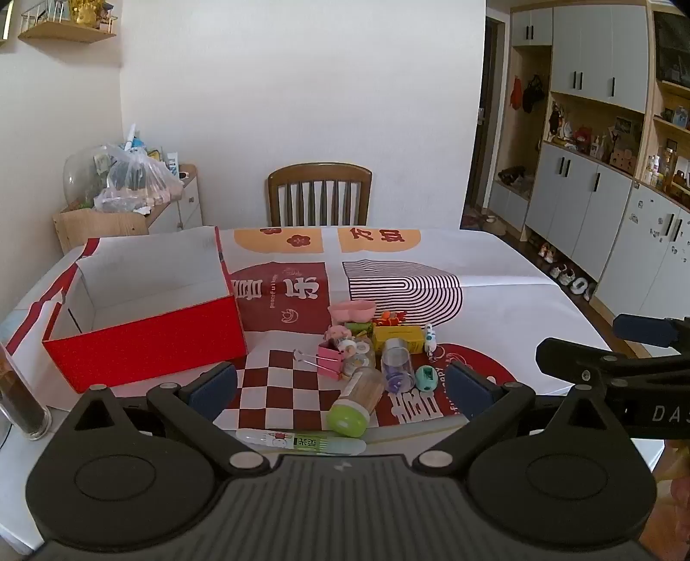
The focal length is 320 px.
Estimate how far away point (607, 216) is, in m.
1.58
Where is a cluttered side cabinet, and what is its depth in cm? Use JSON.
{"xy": [101, 228], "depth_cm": 70.6}
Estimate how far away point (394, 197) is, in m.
1.45
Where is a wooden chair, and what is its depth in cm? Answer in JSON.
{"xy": [319, 194], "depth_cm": 139.0}
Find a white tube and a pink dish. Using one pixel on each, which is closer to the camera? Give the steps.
White tube: at (302, 442), depth ≈ 31.2 cm
Pink dish: at (352, 311), depth ≈ 47.9 cm
Comparison: 31.2 < 47.9
Answer: white tube
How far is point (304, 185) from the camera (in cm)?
135.0
